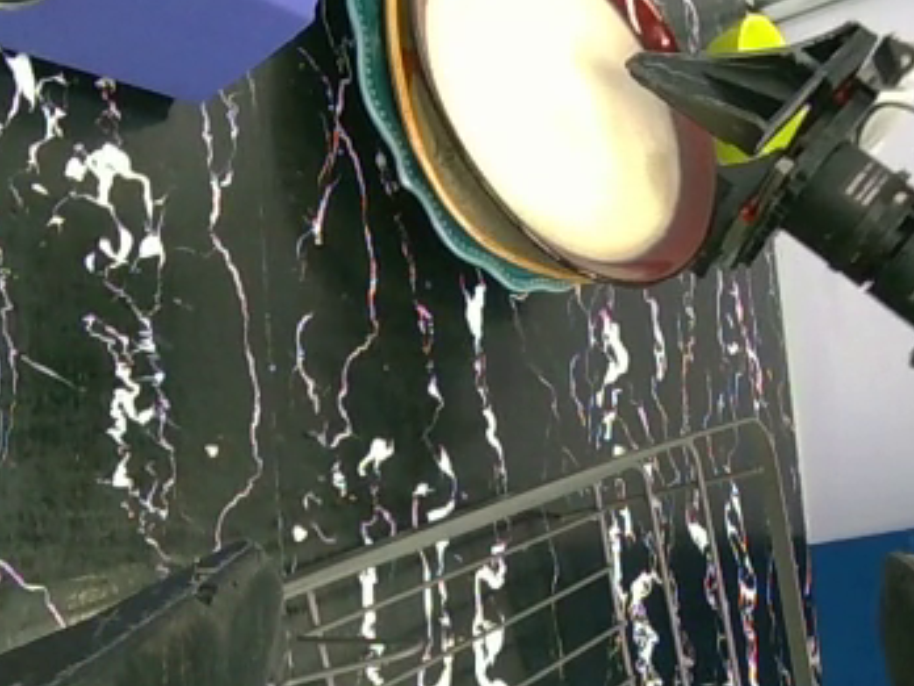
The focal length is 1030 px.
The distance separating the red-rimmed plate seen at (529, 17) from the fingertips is 427 millimeters.
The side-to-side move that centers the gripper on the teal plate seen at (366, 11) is 95 millimeters left.
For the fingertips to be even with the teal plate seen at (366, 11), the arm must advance 325 millimeters.
